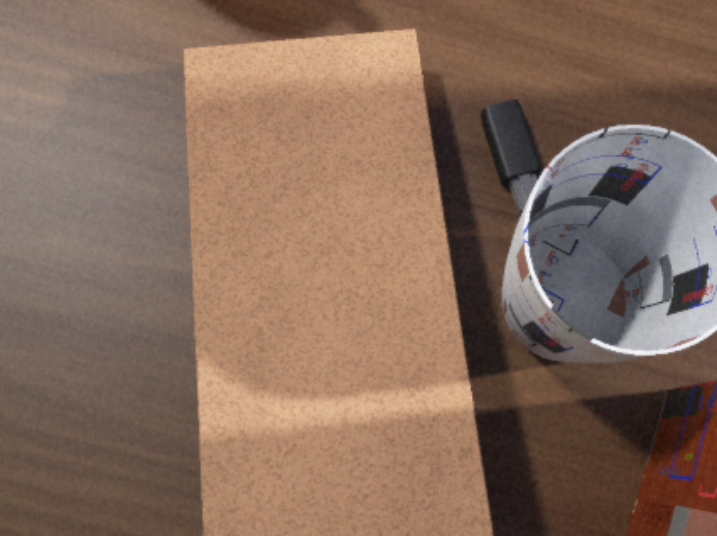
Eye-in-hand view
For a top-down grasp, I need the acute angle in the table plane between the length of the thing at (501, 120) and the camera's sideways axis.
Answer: 74 deg
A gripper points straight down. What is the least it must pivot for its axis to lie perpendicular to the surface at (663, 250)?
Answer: 85 deg
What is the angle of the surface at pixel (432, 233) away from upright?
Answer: 78 deg
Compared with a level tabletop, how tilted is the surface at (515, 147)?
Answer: 0 deg
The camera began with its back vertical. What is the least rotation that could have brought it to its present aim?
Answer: 78 deg
